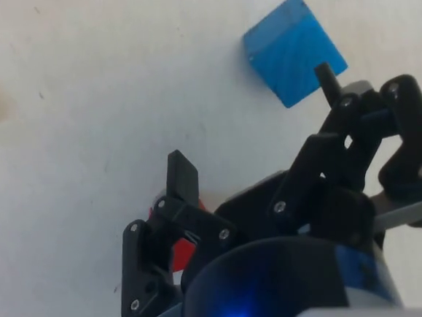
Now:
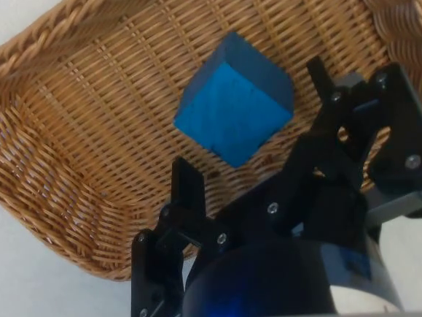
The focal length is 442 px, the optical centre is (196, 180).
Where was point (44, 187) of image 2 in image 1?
out of view
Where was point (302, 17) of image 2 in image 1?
out of view
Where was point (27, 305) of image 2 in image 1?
out of view
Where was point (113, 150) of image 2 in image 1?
out of view
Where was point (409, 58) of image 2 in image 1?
out of view
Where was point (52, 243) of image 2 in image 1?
out of view
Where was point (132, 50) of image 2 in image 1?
out of view
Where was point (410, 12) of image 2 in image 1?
out of view
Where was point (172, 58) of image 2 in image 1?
out of view
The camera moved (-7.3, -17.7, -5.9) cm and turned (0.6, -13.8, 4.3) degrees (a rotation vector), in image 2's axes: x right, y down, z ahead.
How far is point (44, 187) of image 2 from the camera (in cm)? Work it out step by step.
Same point in image 1: out of view, so can't triangulate
Estimated depth ~ 33.7 cm
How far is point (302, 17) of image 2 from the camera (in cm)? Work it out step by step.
Same point in image 1: out of view, so can't triangulate
Estimated depth ~ 26.2 cm
